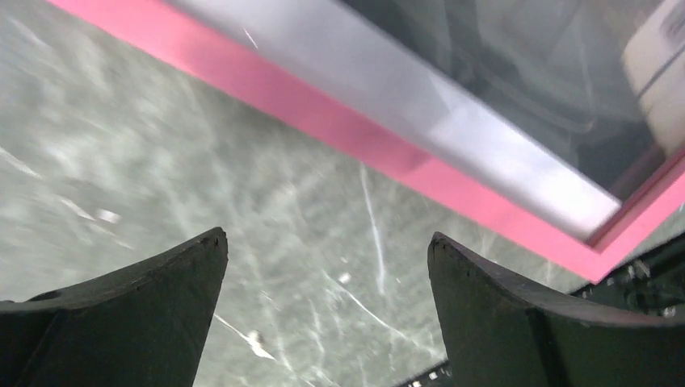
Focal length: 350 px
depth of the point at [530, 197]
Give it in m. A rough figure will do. approximately 0.22 meters
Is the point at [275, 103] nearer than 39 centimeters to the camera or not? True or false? true
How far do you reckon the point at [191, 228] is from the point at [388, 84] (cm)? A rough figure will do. approximately 13 centimeters
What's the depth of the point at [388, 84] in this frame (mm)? approximately 175 millimeters
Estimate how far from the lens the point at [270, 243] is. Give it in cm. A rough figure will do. approximately 21 centimeters
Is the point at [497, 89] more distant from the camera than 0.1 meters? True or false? true
